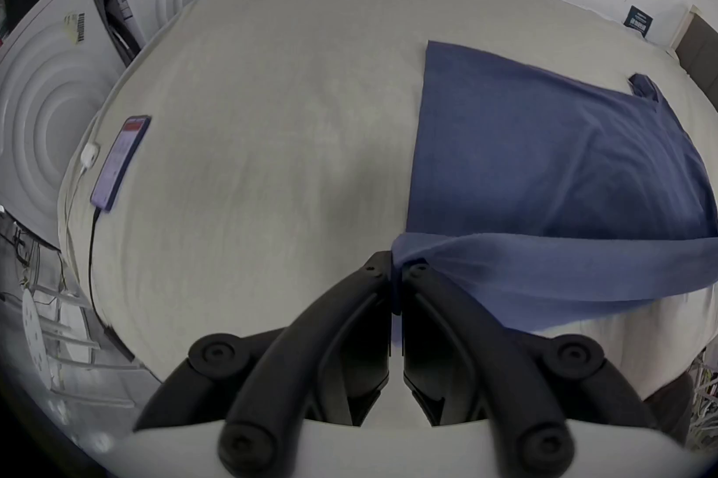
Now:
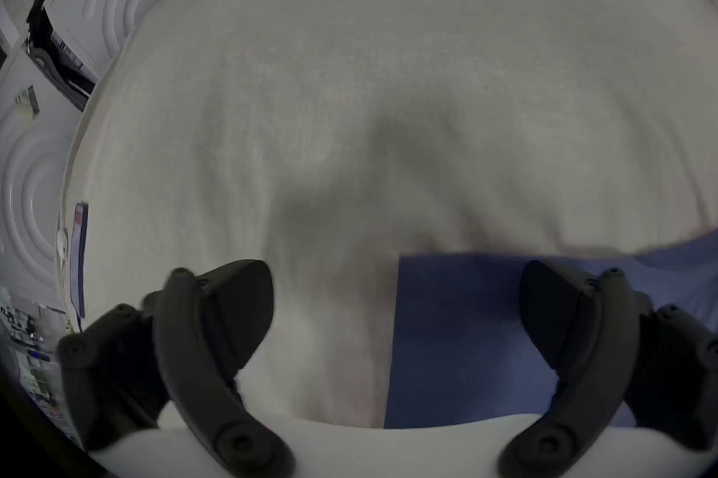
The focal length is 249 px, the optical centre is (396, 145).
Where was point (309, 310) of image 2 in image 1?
[376, 128]
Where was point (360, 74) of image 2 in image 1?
[399, 58]
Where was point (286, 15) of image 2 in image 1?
[354, 23]
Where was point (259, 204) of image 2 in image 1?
[353, 94]
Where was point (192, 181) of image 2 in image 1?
[304, 84]
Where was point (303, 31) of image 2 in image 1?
[367, 34]
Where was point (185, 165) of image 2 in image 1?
[297, 78]
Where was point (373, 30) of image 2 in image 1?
[404, 42]
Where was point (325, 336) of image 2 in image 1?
[382, 138]
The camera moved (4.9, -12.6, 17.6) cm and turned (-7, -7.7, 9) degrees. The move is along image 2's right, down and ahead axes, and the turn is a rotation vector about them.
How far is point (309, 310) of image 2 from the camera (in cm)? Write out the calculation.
Same point in image 1: (376, 128)
Lens distortion: too large to triangulate
Estimated depth ~ 9.3 cm
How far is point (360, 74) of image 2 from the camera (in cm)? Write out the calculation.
Same point in image 1: (399, 58)
Lens distortion: small
With the camera's turn undone = (399, 58) rotated by (7, 7.7, -9) degrees = (417, 19)
Disparity in x = 417 - 360 = 57 px
Pixels from centre = 417 - 396 = 21 px
Depth = (focal length * move right - pixels from centre * move ahead) / disparity = (249 * 4.9 - 21 * 17.6) / 57 = (1220.1 - 369.6) / 57 = 850.5 / 57 = 14.9 cm
